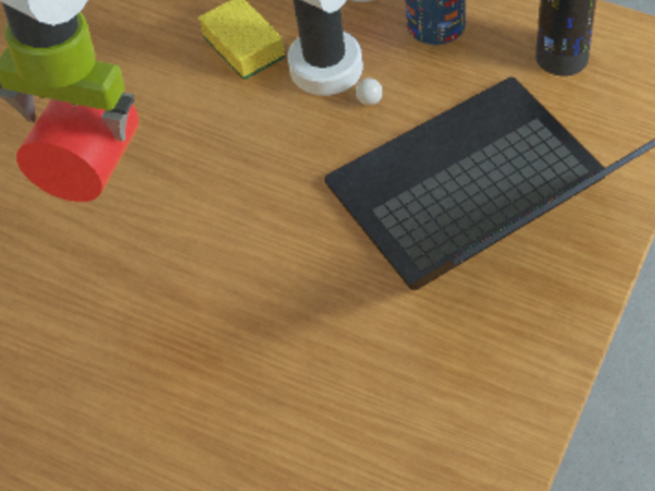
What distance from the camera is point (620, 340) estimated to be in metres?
1.924

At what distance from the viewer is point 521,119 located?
1.431 metres

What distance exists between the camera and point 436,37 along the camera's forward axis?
1.519 m

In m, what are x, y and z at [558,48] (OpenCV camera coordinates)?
(0.312, -0.268, 1.442)

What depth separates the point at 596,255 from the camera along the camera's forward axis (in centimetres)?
131.2

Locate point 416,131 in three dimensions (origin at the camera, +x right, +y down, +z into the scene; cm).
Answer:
(11.7, -15.1, 143.6)

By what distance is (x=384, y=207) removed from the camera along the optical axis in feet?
4.496

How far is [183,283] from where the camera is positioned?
1353 millimetres

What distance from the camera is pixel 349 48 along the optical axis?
4.926 feet

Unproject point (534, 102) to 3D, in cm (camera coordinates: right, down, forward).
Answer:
(27.9, -19.5, 144.6)

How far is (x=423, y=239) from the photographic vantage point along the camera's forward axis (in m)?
1.339

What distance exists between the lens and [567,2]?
1.370 m
